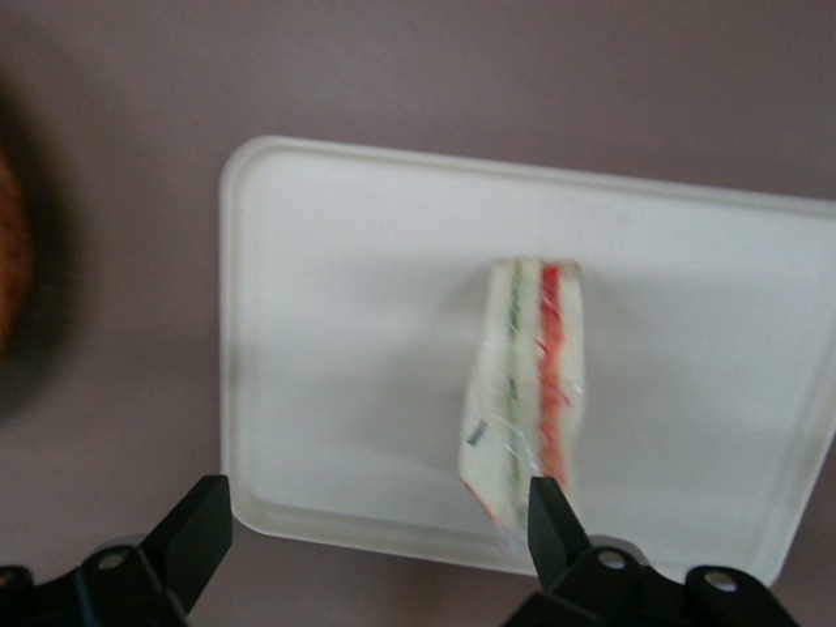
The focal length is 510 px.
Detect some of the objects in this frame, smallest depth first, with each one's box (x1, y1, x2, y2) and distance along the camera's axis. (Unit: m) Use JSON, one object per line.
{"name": "wrapped sandwich", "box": [460, 259, 584, 532], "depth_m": 0.254}
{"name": "brown round object", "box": [0, 153, 33, 350], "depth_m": 0.276}
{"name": "white plastic tray", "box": [221, 137, 836, 583], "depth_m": 0.311}

